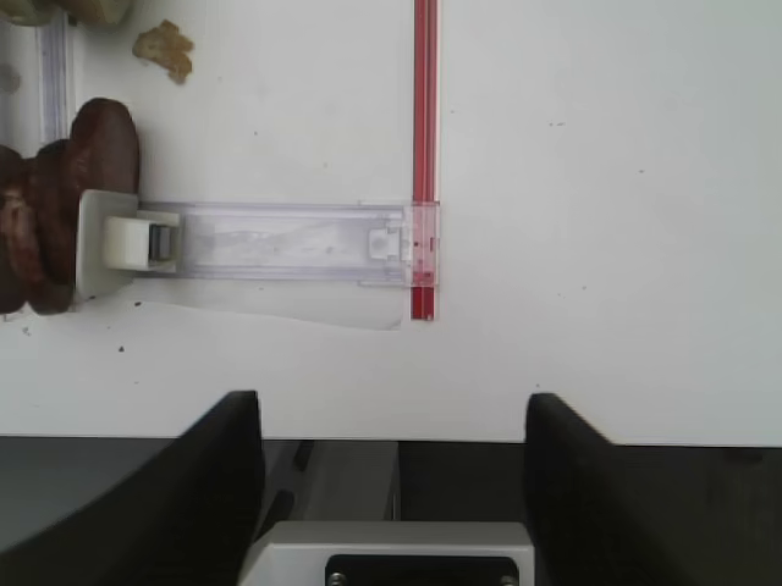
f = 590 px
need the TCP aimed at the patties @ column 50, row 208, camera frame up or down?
up

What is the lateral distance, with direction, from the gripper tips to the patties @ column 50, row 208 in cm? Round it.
left 12 cm

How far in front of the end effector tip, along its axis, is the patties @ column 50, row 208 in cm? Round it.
11 cm

